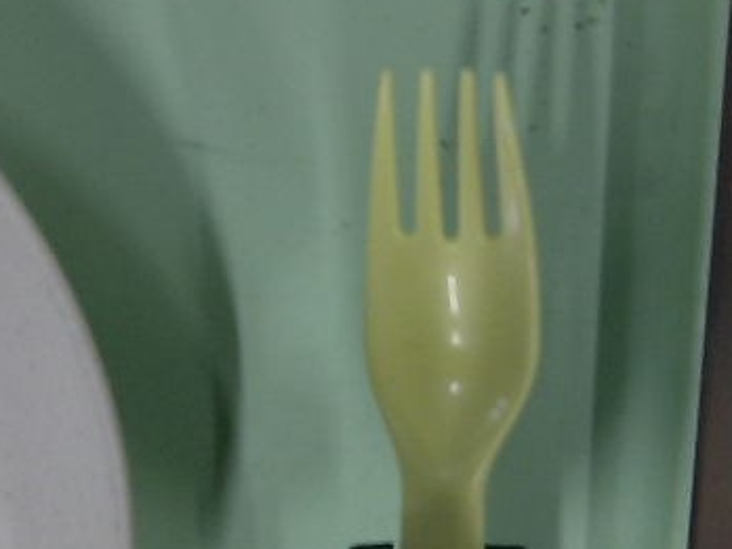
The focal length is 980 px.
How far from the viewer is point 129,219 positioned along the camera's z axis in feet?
0.543

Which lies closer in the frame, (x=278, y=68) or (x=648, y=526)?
(x=278, y=68)

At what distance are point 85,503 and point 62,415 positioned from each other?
17mm

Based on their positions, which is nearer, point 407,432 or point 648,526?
point 407,432

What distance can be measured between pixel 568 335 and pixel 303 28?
7.1cm

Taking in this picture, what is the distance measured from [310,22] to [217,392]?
0.066m

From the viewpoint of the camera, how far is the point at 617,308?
17.3 centimetres

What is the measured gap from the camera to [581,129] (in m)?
0.166

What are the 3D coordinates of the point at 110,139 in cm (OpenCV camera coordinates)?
(-4.2, -2.2, 16.2)

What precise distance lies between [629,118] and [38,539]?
0.128 meters

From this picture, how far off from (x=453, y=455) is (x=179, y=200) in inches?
2.45

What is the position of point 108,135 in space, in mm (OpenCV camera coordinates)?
(-43, -23, 162)

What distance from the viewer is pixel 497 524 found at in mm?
183

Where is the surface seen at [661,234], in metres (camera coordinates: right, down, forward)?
(0.051, -0.007, 0.168)

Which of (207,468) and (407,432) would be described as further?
(207,468)

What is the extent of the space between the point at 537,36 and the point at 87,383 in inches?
3.74

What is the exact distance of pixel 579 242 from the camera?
0.170m

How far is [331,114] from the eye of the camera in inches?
6.42

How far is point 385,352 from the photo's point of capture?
0.149 m

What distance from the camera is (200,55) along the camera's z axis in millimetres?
160

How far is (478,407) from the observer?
0.481ft
